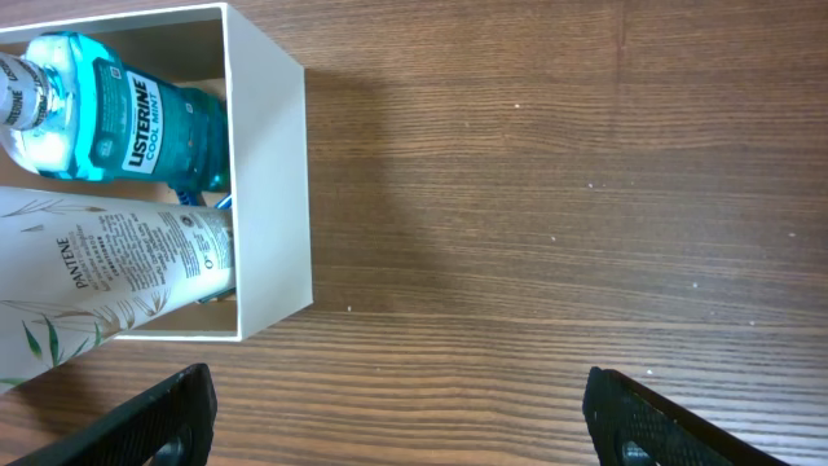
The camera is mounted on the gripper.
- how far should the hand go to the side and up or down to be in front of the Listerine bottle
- Left: 16.2 centimeters, then up: 3.2 centimeters
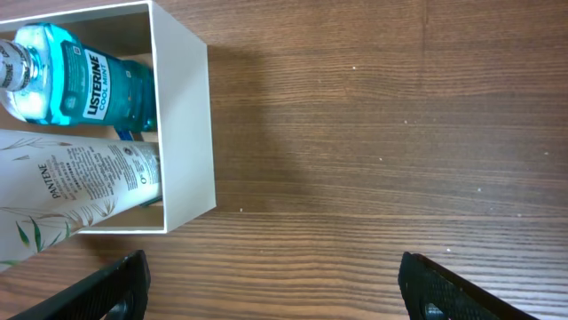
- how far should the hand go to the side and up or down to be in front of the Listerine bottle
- Left: 16.3 centimeters, then up: 3.2 centimeters
